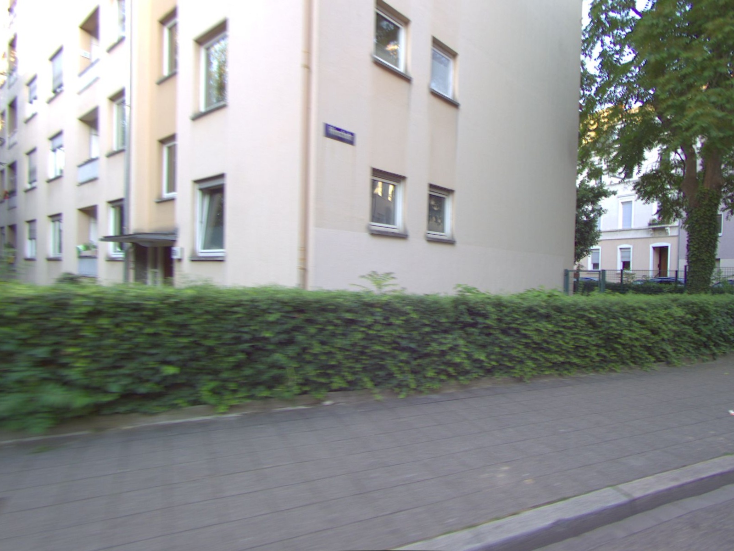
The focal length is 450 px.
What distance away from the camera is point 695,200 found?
12048 millimetres

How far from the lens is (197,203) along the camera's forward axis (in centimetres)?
962

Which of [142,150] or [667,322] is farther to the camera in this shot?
[142,150]

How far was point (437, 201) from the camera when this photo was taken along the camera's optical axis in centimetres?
956

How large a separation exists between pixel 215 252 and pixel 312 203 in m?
3.15

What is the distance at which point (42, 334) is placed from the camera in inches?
152

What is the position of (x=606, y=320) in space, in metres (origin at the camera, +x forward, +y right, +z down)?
(6.46, 3.54, 0.63)

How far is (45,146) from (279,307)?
58.8ft

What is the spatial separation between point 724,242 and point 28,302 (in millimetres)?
34834

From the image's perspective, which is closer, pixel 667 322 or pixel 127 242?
pixel 667 322

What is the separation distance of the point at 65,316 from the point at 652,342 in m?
7.86

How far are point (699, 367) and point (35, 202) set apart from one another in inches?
875

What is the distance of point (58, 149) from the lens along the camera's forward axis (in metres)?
17.4

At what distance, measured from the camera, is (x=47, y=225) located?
58.6ft

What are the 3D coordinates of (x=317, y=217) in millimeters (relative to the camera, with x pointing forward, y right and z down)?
(6884, -738, -842)

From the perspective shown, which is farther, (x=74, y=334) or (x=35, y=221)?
(x=35, y=221)

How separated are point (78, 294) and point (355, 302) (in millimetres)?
2522

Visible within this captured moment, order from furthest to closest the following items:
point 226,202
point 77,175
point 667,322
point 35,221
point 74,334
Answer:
point 35,221 → point 77,175 → point 226,202 → point 667,322 → point 74,334

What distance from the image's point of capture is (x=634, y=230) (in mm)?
33161

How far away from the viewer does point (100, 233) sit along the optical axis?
524 inches

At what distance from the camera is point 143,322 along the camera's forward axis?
13.6 feet

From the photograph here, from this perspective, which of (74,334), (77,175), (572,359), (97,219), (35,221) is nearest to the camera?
(74,334)

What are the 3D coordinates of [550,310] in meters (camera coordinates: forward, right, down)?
(6.16, 2.57, 0.46)
